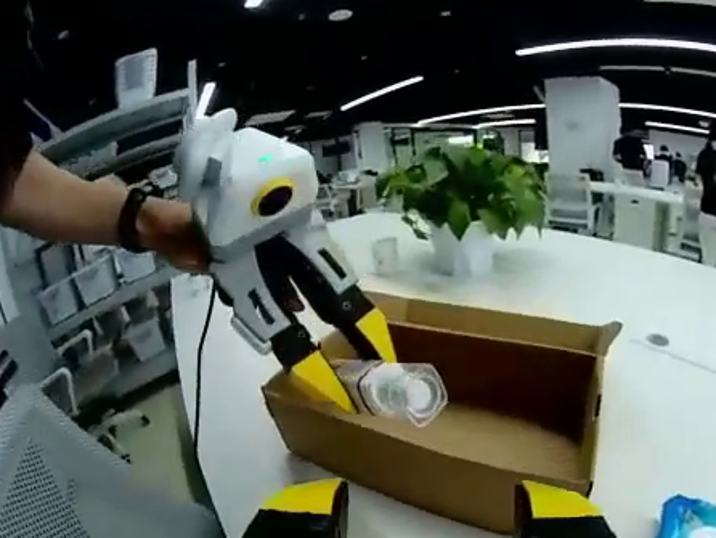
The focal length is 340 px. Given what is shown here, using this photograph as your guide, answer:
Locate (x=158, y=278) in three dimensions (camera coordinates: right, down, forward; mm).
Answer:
(-1352, 5, 2007)

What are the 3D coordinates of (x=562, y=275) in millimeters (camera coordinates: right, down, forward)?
(456, 2, 668)

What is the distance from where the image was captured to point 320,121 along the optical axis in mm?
6085

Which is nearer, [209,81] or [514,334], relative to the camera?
[514,334]

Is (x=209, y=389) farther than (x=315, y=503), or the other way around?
(x=209, y=389)

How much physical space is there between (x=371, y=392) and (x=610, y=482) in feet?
0.796

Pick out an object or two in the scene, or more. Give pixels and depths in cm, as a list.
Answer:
- green potted plant (464, 203): 64.6 cm

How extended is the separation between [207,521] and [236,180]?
1.004 feet

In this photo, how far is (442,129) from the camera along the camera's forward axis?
5868 millimetres

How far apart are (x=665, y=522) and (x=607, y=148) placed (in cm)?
578.1

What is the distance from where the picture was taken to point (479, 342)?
323 mm

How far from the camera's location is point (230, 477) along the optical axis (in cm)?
30.4

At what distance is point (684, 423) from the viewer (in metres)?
0.210

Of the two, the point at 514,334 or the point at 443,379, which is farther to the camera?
the point at 514,334

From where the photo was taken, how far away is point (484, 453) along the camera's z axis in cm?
27.0

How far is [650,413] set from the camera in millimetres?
246

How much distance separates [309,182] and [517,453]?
0.290 meters

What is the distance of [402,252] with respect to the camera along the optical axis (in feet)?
3.339
